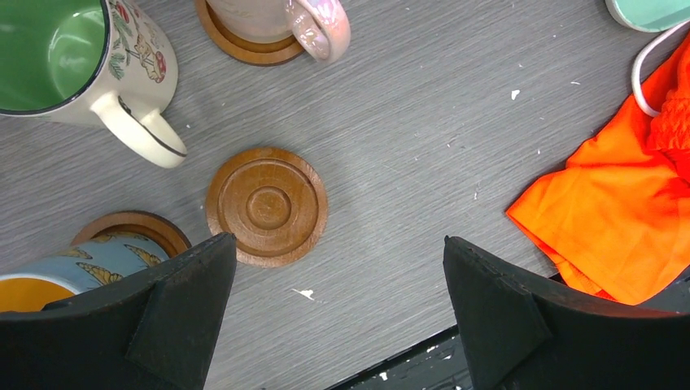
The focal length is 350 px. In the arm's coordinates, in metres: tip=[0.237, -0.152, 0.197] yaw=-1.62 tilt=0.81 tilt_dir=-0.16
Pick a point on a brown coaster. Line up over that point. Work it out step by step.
Brown coaster: pixel (267, 202)
Where the gripper would land: (320, 204)
Offset right in the image ~ -0.047 m
Offset up in the image ~ 0.002 m
Image right, in the arm's axes = (cos(yaw), sin(yaw)) = (cos(-1.62), sin(-1.62)) = (-0.049, -0.999)
Image up, in the arm's axes = (-sin(yaw), cos(yaw)) = (0.999, -0.049)
Move = offset right * image right + offset up * image up = -0.047 * (-0.049, -0.999) + 0.002 * (0.999, -0.049) = (0.004, 0.047) m
Target = tip + move = (0.237, -0.152) + (0.004, 0.047) = (0.241, -0.105) m
Distance to move = sqrt(0.004**2 + 0.047**2) = 0.047 m
Lined up already (within 0.02 m)? 0.047 >= 0.02, so no
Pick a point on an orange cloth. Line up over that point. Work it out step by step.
Orange cloth: pixel (602, 213)
Where the gripper would land: (320, 204)
Offset right in the image ~ 0.275 m
Offset up in the image ~ -0.010 m
Image right, in the arm's axes = (cos(yaw), sin(yaw)) = (cos(-1.62), sin(-1.62)) = (-0.049, -0.999)
Image up, in the arm's axes = (-sin(yaw), cos(yaw)) = (0.999, -0.049)
Move = offset right * image right + offset up * image up = 0.275 * (-0.049, -0.999) + (-0.010) * (0.999, -0.049) = (-0.023, -0.274) m
Target = tip + move = (0.237, -0.152) + (-0.023, -0.274) = (0.214, -0.426) m
Distance to move = sqrt((-0.023)**2 + (-0.274)**2) = 0.275 m
Lined up already (within 0.02 m)? 0.275 >= 0.02, so no
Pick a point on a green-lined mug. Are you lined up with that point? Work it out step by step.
Green-lined mug: pixel (85, 34)
Where the gripper would land: (320, 204)
Offset right in the image ~ -0.188 m
Offset up in the image ~ 0.141 m
Image right, in the arm's axes = (cos(yaw), sin(yaw)) = (cos(-1.62), sin(-1.62)) = (-0.049, -0.999)
Image up, in the arm's axes = (-sin(yaw), cos(yaw)) = (0.999, -0.049)
Move = offset right * image right + offset up * image up = -0.188 * (-0.049, -0.999) + 0.141 * (0.999, -0.049) = (0.150, 0.181) m
Target = tip + move = (0.237, -0.152) + (0.150, 0.181) = (0.387, 0.029) m
Distance to move = sqrt(0.150**2 + 0.181**2) = 0.235 m
Lined up (within 0.02 m)? 0.235 >= 0.02, so no
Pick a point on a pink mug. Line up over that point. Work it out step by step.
Pink mug: pixel (262, 20)
Where the gripper would land: (320, 204)
Offset right in the image ~ -0.042 m
Offset up in the image ~ 0.136 m
Image right, in the arm's axes = (cos(yaw), sin(yaw)) = (cos(-1.62), sin(-1.62)) = (-0.049, -0.999)
Image up, in the arm's axes = (-sin(yaw), cos(yaw)) = (0.999, -0.049)
Move = offset right * image right + offset up * image up = -0.042 * (-0.049, -0.999) + 0.136 * (0.999, -0.049) = (0.138, 0.035) m
Target = tip + move = (0.237, -0.152) + (0.138, 0.035) = (0.375, -0.117) m
Distance to move = sqrt(0.138**2 + 0.035**2) = 0.142 m
Lined up already (within 0.02 m)? 0.142 >= 0.02, so no
